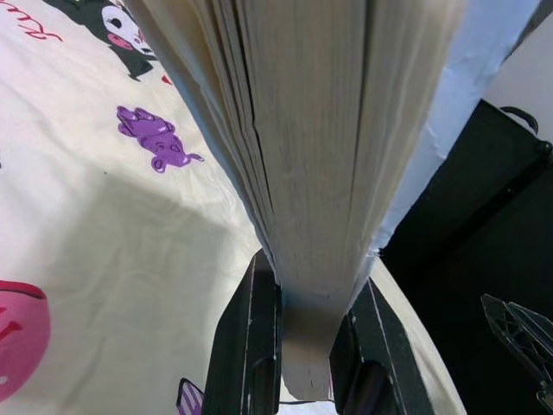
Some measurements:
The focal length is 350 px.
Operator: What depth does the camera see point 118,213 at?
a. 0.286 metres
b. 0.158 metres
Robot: a. 0.286 metres
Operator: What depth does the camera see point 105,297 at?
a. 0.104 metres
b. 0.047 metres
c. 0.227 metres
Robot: c. 0.227 metres
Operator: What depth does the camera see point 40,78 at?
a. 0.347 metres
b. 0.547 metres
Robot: a. 0.347 metres
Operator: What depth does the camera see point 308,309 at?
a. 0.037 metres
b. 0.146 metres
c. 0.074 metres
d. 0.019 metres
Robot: c. 0.074 metres
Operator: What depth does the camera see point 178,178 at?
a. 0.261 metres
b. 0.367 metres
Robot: b. 0.367 metres
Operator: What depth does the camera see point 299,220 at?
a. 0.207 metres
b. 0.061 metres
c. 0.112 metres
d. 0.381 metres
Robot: b. 0.061 metres
